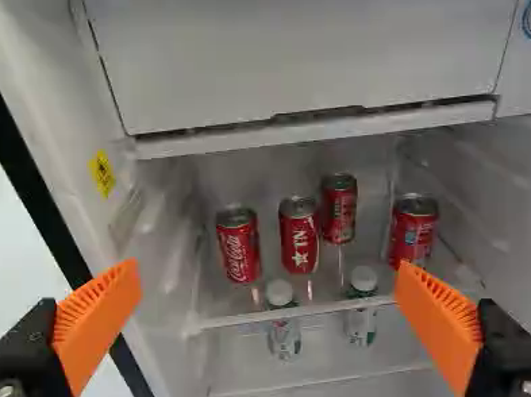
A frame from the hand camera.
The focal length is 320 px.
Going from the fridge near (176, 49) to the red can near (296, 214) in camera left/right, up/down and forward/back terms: 10 centimeters right, 14 centimeters down and 19 centimeters forward.
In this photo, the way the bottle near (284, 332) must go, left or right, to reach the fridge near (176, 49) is left.
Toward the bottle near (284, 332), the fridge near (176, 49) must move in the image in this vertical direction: down.
